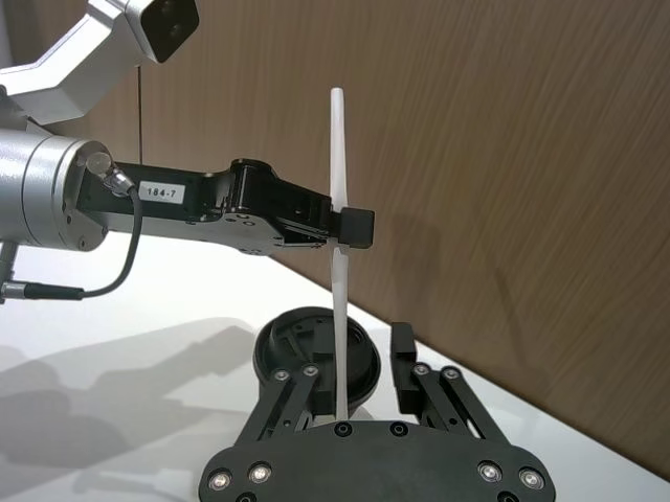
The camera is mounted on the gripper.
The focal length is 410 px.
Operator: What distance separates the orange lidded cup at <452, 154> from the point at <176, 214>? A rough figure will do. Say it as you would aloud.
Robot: not found
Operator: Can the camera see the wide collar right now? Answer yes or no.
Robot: no
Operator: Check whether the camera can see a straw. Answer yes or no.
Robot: yes
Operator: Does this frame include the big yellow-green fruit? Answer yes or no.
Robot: no
